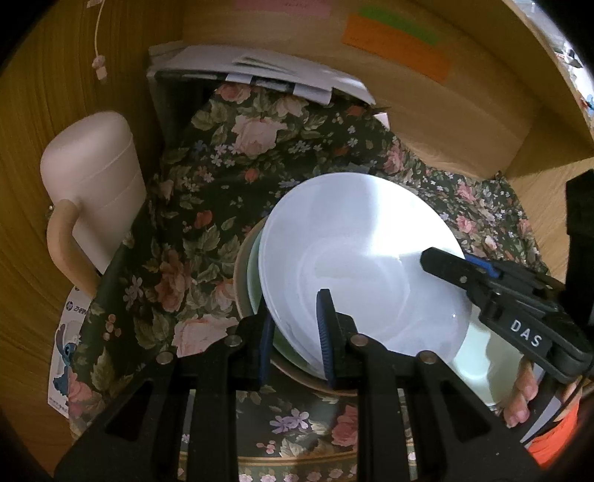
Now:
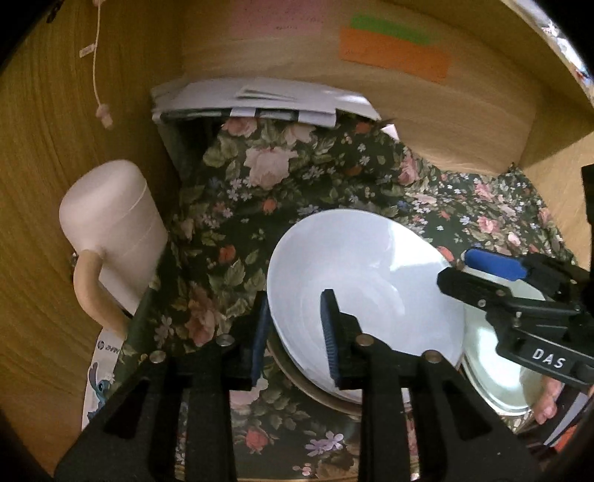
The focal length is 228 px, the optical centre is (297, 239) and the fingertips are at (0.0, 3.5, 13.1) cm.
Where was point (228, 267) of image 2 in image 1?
[203, 231]
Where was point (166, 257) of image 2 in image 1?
[142, 217]
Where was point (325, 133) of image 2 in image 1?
[318, 110]
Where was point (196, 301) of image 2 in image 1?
[168, 263]
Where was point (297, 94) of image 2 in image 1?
[296, 68]
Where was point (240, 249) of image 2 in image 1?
[216, 215]
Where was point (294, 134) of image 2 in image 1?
[286, 107]
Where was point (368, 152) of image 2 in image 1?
[357, 135]
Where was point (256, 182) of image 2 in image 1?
[241, 150]
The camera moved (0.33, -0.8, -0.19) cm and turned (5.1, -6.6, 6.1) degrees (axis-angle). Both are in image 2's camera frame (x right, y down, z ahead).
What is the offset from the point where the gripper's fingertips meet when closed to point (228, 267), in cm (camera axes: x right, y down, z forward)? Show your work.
Match in image 1: (203, 231)
Lens distortion: small
Without the rotation = (203, 231) rotated by (-5.1, 6.6, -6.1) degrees = (233, 260)
Parallax in y = 260 − 267 = -7 px, too small to triangulate
Depth by eye ≈ 23.1 cm
Right of the camera ≈ -7.2 cm
Down from the camera ≈ 2.9 cm
Offset = (right, down, depth) − fingertips = (-7.2, 2.9, 23.1) − (0.0, 3.5, 13.1) = (-7.2, -0.6, 10.0) cm
If I closed now, would that point be between the fingertips? no
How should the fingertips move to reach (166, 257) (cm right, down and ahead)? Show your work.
Match in image 1: (142, 217)
Lens distortion: too large to triangulate
Depth by eye ≈ 16.6 cm
Right of the camera ≈ -10.8 cm
Down from the camera ≈ 1.5 cm
Offset = (right, down, depth) − fingertips = (-10.8, 1.5, 16.6) − (0.0, 3.5, 13.1) = (-10.8, -2.0, 3.5) cm
If I closed now, would that point be between the fingertips? no
